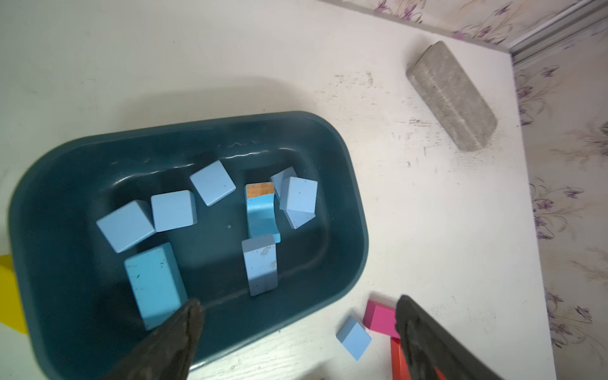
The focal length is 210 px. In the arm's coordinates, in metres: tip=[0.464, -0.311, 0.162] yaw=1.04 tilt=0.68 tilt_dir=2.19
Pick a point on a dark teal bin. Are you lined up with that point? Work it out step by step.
Dark teal bin: at (359, 211)
Going straight down, the gripper lands at: (263, 262)
Offset right in the picture ~ 0.088 m
Offset up in the picture ~ 0.045 m
Picture right, in the arm's axes = (cos(yaw), sin(yaw)) = (cos(1.04), sin(1.04)) = (0.506, 0.862)
Picture up, in the arm's axes = (-sin(yaw), cos(yaw)) = (-0.862, 0.506)
Move = offset right * picture right + offset up * picture up = 0.088 * (0.506, 0.862) + 0.045 * (-0.862, 0.506) = (0.006, 0.099) m
New position = tip + move = (0.464, -0.311) + (0.006, 0.099) = (0.470, -0.212) m
Distance to move = sqrt(0.006**2 + 0.099**2) = 0.099 m
Lined up (within 0.02 m)? 0.099 >= 0.02, so no
